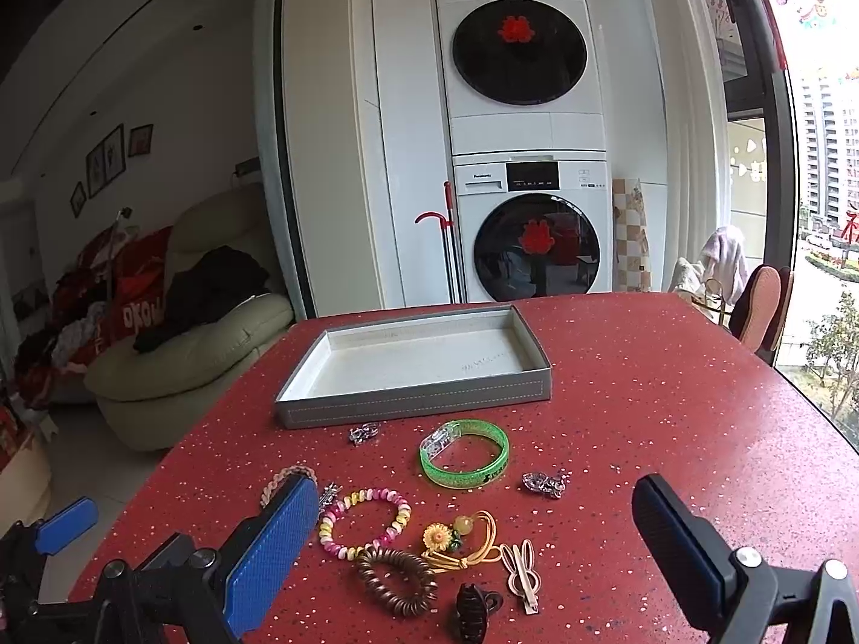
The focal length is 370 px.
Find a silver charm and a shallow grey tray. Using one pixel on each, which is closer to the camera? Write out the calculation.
Silver charm: at (535, 482), depth ~ 27.5 cm
Shallow grey tray: at (465, 359), depth ~ 47.5 cm
Comparison: 27.5 < 47.5
Closer to the camera: silver charm
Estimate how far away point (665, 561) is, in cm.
7.9
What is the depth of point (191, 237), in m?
1.36
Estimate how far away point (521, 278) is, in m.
1.45
